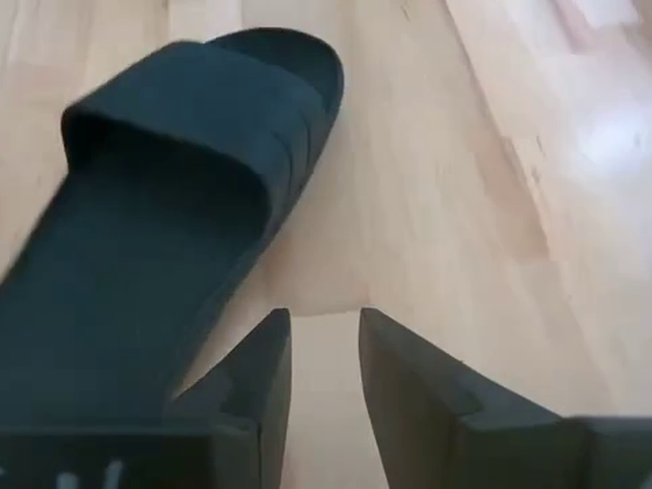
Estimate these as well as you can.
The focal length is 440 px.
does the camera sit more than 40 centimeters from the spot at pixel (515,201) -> nope
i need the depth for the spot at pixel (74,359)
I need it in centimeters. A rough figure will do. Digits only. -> 15
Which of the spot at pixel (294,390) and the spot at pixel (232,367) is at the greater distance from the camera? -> spot at pixel (294,390)
